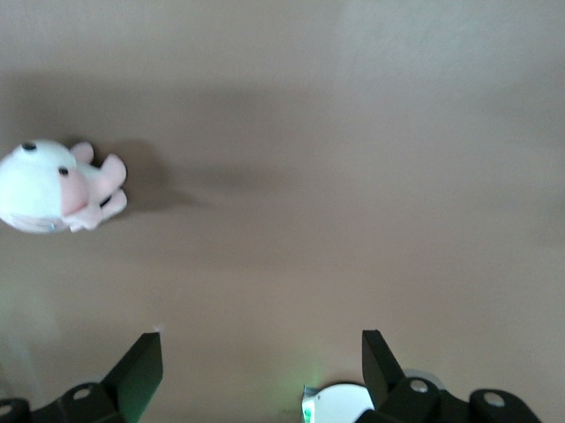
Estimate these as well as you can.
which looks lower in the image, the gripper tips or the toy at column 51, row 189 the gripper tips
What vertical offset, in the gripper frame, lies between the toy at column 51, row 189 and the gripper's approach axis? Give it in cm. 5.9 cm up
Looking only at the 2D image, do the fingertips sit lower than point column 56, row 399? no
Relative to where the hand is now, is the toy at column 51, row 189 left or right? left
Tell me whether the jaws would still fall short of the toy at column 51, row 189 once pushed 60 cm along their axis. no
